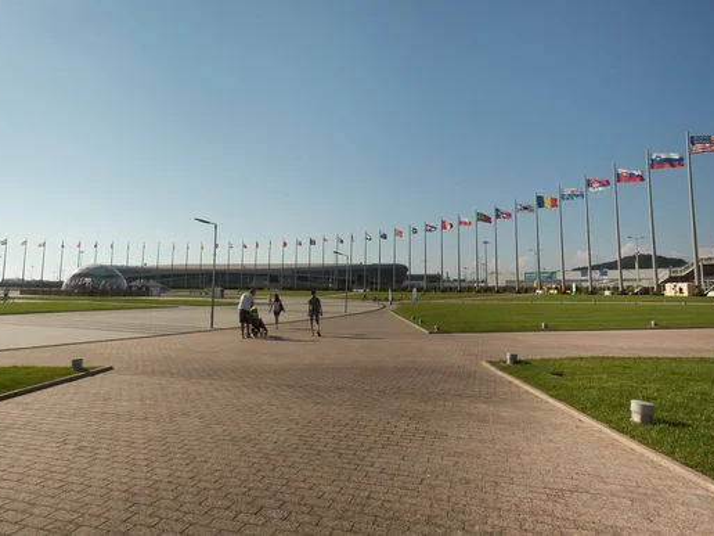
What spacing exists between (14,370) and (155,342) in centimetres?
638

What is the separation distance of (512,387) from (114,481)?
758 centimetres

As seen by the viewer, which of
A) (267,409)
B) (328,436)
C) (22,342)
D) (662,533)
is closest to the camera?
(662,533)

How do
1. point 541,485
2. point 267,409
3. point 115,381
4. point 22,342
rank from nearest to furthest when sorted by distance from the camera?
point 541,485 → point 267,409 → point 115,381 → point 22,342

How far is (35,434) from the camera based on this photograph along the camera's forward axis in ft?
19.0

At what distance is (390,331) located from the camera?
846 inches

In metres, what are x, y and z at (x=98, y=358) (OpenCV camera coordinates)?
(-7.34, 2.57, 12.21)

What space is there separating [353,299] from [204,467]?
63.7m

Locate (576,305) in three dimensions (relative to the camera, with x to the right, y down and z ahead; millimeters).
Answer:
(21184, 3655, 42284)

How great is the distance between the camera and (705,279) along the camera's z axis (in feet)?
259

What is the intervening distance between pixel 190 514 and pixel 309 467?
1.41 metres

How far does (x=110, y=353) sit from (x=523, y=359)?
40.6ft

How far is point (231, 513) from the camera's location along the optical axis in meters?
3.72

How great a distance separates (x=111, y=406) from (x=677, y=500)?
7798mm

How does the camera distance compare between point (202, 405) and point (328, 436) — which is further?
point (202, 405)

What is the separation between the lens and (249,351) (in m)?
14.2

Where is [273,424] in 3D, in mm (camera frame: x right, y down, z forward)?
(-1224, 2290, 6314)

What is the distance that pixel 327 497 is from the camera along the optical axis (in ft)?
13.3

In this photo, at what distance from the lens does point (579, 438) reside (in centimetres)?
597

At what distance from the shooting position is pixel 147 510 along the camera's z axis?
377 centimetres

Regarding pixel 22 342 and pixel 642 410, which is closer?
pixel 642 410

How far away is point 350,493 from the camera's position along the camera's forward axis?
4.14 metres
